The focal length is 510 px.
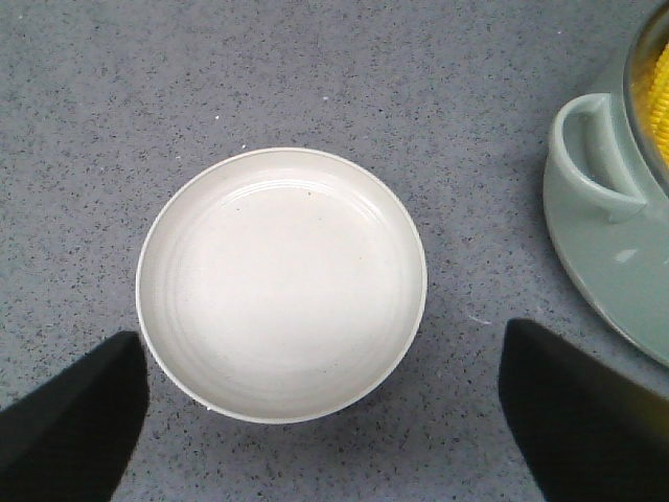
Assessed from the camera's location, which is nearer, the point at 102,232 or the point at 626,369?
the point at 626,369

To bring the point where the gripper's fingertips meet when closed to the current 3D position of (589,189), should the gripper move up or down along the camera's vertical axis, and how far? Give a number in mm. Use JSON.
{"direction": "up", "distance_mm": 51}

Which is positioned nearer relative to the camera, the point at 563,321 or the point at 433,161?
the point at 563,321

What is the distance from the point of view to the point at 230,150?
42.5cm

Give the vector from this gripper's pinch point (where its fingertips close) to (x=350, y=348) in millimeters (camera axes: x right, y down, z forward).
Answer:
(20, 48, 226)

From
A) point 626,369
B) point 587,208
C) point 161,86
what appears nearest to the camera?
point 587,208

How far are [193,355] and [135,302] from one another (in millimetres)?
64

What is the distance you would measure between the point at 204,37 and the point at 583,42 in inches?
13.57

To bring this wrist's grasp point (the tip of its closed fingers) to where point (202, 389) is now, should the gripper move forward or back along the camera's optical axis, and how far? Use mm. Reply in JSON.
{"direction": "forward", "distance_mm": 202}

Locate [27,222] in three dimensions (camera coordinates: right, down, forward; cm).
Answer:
(-22.2, -0.7, 39.9)

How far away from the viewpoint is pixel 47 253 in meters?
0.39

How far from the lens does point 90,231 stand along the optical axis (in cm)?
39.6

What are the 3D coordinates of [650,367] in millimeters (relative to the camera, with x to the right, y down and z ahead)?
(221, 91, 351)

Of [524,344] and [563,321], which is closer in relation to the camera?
[524,344]

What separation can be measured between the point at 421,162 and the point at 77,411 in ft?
1.21

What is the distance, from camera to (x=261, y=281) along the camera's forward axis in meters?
0.37

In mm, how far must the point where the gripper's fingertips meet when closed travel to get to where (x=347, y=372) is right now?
225

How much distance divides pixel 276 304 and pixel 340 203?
90 millimetres

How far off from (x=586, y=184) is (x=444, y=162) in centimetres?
15.8

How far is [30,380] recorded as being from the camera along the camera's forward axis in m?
0.35

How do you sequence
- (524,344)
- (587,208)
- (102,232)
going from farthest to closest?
(102,232)
(587,208)
(524,344)

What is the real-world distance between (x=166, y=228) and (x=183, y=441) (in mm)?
141

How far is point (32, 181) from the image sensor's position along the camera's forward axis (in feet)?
1.36

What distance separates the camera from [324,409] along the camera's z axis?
0.32 m

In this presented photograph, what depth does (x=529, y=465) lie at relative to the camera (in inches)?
4.13

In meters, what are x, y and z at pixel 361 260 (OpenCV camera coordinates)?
(0.029, 0.022, 0.373)

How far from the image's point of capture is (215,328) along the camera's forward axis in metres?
0.35
